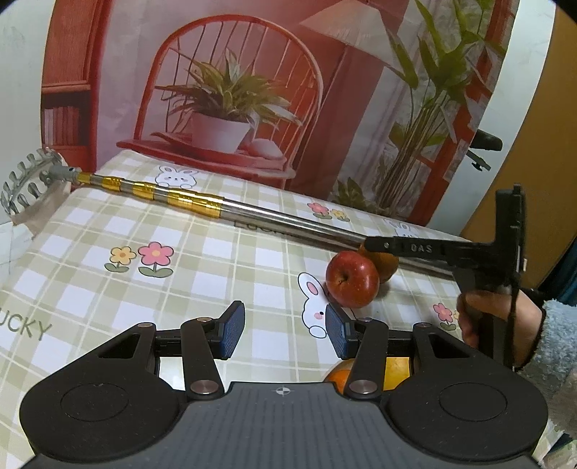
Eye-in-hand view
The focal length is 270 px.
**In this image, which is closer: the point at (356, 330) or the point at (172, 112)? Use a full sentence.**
The nearer to the camera, of the point at (356, 330) and the point at (172, 112), is the point at (356, 330).

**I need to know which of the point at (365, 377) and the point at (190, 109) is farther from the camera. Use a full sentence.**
Seen from the camera, of the point at (365, 377) and the point at (190, 109) the further one is the point at (190, 109).

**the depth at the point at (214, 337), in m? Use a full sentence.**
From the viewpoint of this photo, the point at (214, 337) is 0.095 m away.

